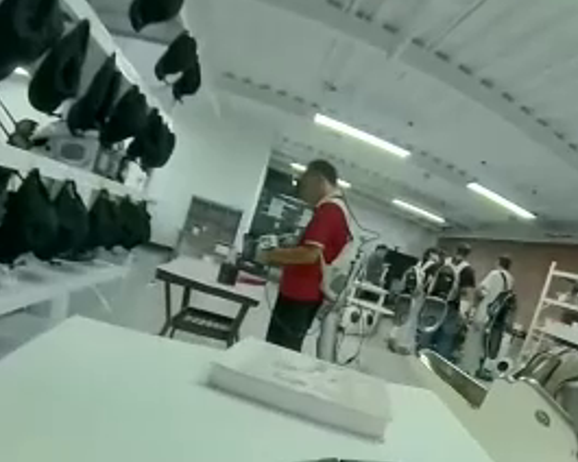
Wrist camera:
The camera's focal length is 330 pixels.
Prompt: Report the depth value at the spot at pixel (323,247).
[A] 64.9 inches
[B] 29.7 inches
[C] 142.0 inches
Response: [A]

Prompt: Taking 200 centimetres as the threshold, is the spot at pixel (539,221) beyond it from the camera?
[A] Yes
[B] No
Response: [A]

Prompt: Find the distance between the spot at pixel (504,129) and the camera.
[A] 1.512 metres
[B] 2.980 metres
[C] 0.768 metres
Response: [B]

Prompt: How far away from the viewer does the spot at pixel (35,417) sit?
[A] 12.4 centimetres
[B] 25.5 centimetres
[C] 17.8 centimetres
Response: [B]

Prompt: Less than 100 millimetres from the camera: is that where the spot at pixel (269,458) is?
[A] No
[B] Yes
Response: [A]

